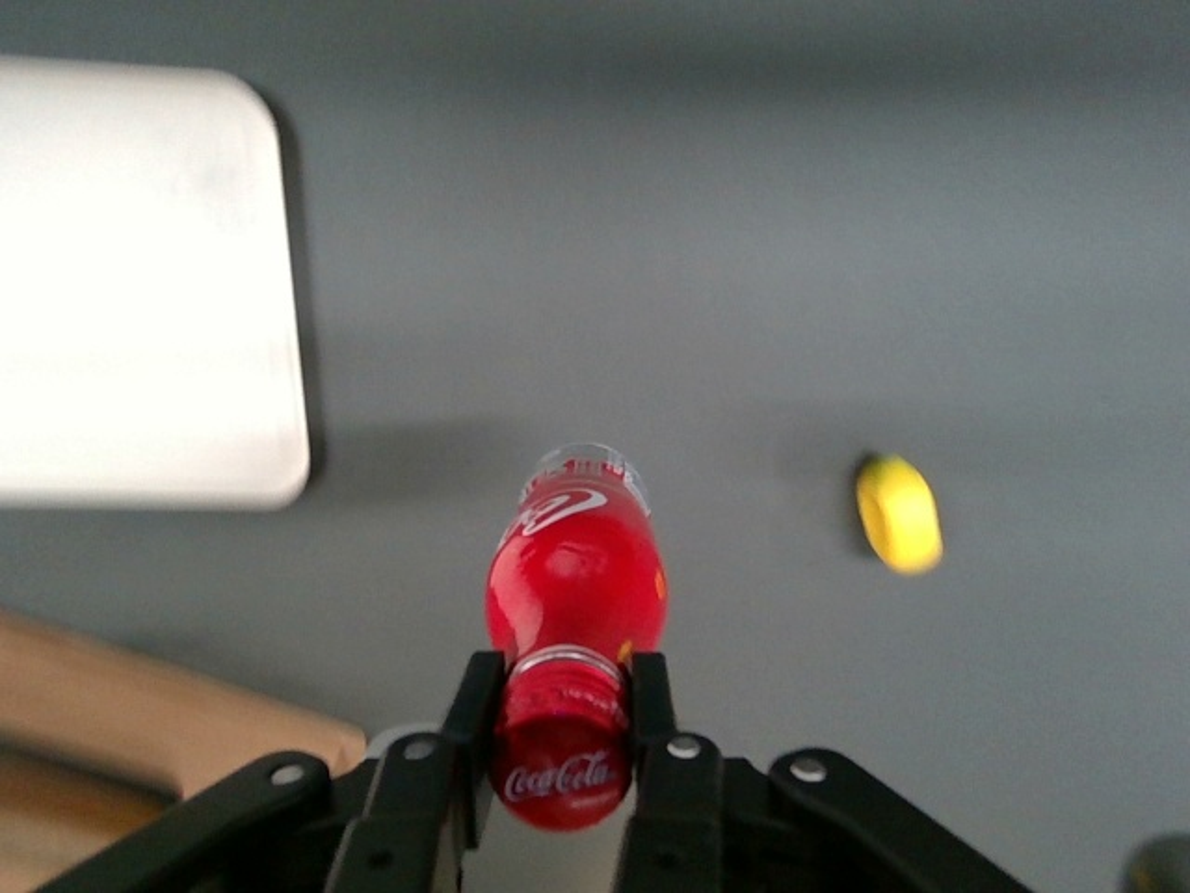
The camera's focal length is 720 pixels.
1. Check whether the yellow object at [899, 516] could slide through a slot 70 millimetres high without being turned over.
Yes.
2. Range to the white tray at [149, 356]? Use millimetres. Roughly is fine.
Approx. 457 millimetres.
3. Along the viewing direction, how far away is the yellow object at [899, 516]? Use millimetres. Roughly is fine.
Approx. 486 millimetres.
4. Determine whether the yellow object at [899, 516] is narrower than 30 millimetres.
No.
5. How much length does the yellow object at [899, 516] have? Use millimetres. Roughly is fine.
Approx. 86 millimetres.
